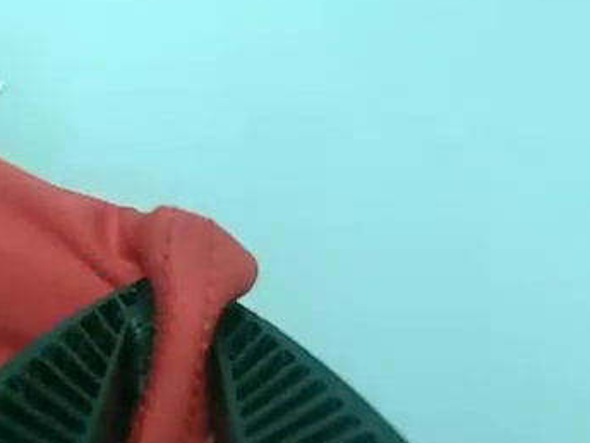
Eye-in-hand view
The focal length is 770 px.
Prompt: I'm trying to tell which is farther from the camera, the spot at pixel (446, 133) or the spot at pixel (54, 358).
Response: the spot at pixel (446, 133)

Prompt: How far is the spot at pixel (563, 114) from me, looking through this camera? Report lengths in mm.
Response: around 528 millimetres

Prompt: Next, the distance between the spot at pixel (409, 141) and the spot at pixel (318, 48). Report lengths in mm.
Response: around 92 millimetres

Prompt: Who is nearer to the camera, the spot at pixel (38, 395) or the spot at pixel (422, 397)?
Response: the spot at pixel (38, 395)

